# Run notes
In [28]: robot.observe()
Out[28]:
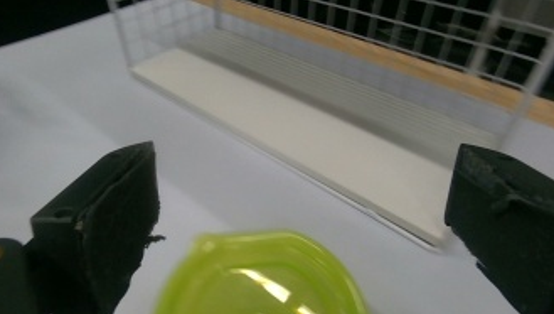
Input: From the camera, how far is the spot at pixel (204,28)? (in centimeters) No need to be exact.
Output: Around 54 centimetres.
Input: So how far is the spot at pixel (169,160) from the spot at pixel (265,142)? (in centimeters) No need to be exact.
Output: Around 9 centimetres.
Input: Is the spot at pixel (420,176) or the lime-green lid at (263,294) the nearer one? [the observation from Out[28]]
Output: The lime-green lid at (263,294).
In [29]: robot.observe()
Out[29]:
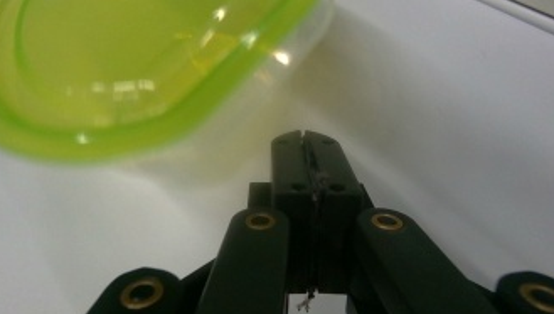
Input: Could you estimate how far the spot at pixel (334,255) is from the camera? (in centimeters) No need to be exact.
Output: Around 8 centimetres.
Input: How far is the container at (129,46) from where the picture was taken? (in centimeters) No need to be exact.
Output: Around 16 centimetres.
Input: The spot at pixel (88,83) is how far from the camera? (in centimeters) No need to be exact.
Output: Around 16 centimetres.
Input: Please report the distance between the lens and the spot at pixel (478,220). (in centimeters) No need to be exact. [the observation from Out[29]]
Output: Around 12 centimetres.
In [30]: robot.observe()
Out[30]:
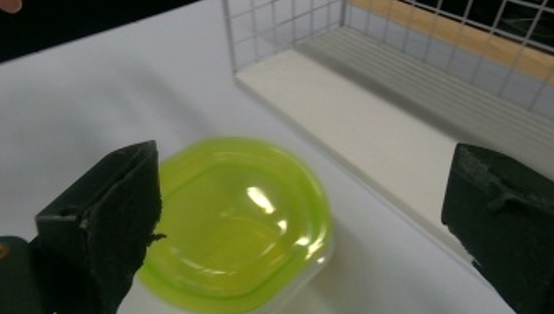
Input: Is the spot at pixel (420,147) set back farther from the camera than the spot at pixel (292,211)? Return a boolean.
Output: True
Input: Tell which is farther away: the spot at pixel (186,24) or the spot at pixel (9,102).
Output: The spot at pixel (186,24).
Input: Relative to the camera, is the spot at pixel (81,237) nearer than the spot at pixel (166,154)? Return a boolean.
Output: True
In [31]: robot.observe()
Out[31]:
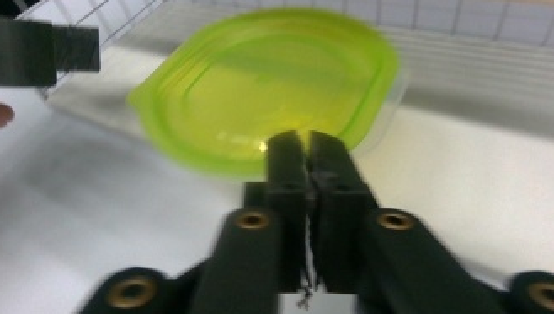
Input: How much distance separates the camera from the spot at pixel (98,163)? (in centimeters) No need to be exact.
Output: Around 24 centimetres.
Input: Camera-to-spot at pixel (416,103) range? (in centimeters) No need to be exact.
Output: Around 21 centimetres.
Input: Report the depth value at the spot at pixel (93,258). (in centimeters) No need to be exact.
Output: Around 20 centimetres.
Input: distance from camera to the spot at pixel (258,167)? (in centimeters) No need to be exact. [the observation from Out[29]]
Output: Around 14 centimetres.
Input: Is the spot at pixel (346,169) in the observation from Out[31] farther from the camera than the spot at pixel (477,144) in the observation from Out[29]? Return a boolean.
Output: False
